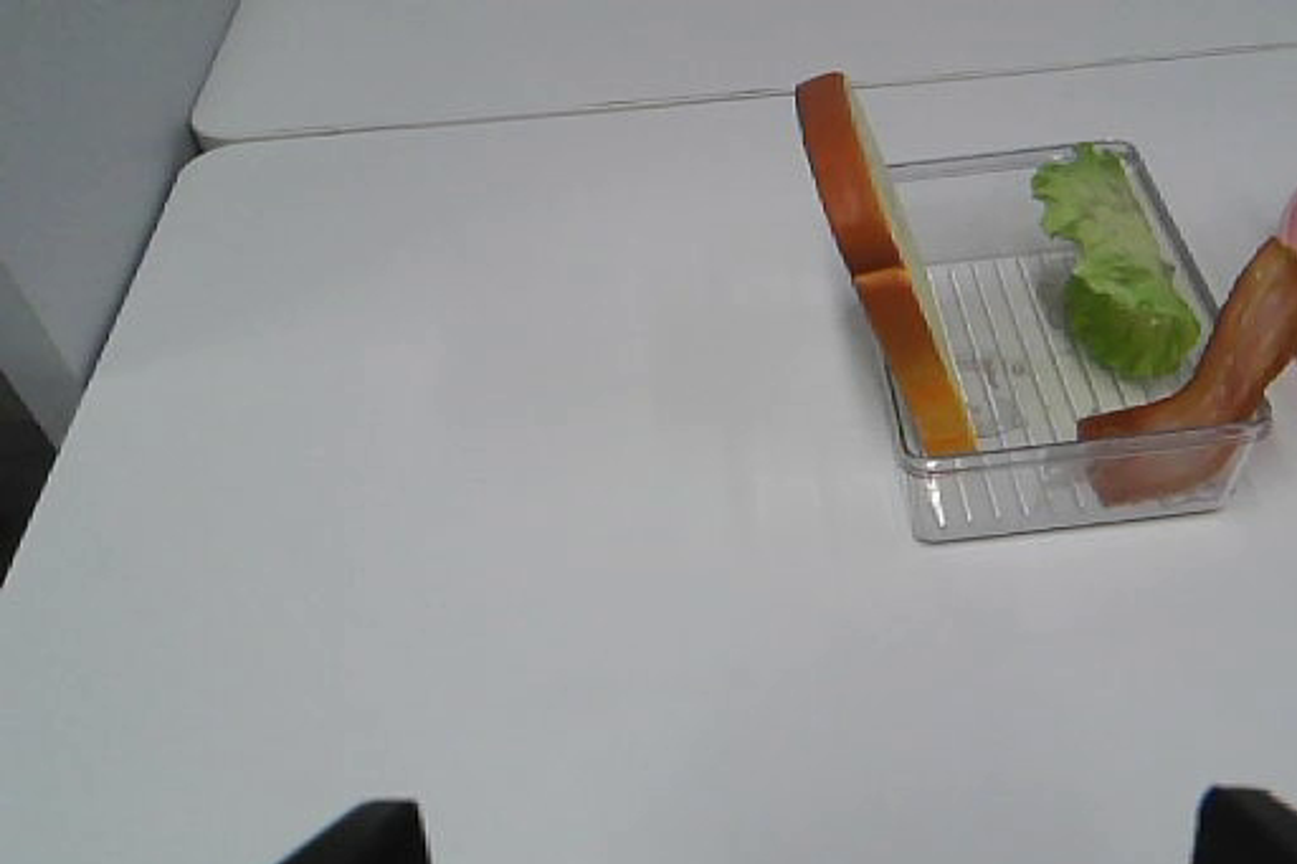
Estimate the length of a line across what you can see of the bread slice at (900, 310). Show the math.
Actual size ≈ 14.5 cm
Endpoints: (814, 80), (954, 453)
Size in pixels = √((954 - 814)² + (453 - 80)²) = 398 px
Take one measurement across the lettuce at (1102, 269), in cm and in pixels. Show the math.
Actual size ≈ 4.2 cm
Endpoints: (1067, 287), (1156, 244)
Size in pixels = √((1156 - 1067)² + (287 - 244)²) = 99 px
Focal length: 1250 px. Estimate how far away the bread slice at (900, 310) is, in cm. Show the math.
Depth = focal length × actual size / size in pixels = 1250 × 14.5 / 398 = 45.5 cm
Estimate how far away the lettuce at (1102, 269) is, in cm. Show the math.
Depth = focal length × actual size / size in pixels = 1250 × 4.2 / 99 = 53.0 cm
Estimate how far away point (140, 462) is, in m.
0.52
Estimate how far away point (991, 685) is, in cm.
43.3
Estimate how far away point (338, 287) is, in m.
0.60
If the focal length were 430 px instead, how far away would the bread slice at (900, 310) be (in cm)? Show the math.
Depth = focal length × actual size / size in pixels = 430 × 14.5 / 398 = 15.7 cm
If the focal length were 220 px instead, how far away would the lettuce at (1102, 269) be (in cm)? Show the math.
Depth = focal length × actual size / size in pixels = 220 × 4.2 / 99 = 9.3 cm
